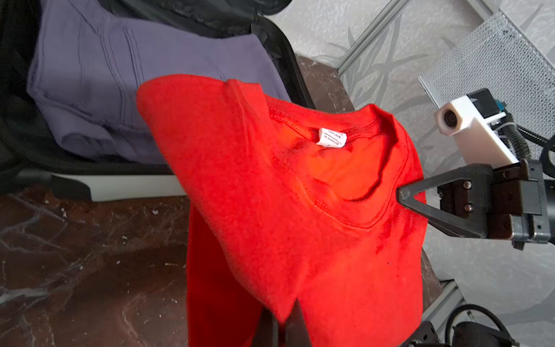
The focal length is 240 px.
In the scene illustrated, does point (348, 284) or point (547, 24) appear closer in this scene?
point (348, 284)

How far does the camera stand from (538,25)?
1.657 ft

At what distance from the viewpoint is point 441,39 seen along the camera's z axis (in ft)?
2.121

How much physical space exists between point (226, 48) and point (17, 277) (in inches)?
15.76

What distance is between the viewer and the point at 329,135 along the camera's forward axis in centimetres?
20.7

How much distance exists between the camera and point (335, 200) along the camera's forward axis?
173 mm

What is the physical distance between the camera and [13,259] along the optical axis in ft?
0.725

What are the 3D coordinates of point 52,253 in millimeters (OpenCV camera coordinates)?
(-222, 74, 237)

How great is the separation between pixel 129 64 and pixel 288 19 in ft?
1.639

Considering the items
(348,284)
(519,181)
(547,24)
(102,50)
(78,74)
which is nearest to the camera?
(348,284)

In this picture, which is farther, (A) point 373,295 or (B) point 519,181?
(B) point 519,181

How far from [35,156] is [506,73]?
79.0cm

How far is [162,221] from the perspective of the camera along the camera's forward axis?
30.4 centimetres

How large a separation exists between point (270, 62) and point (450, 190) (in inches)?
14.11

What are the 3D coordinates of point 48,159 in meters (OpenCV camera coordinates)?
(-0.174, -0.010, 0.184)

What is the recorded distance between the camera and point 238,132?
0.121 metres

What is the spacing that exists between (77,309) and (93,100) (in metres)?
0.192

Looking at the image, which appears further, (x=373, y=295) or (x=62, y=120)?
(x=62, y=120)

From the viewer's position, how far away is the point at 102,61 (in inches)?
10.82

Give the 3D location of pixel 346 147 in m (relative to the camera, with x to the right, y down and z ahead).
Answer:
(0.065, -0.023, 0.221)

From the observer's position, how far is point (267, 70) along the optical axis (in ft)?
1.466

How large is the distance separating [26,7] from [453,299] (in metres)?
0.908

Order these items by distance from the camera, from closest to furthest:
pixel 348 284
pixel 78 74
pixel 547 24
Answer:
pixel 348 284, pixel 78 74, pixel 547 24
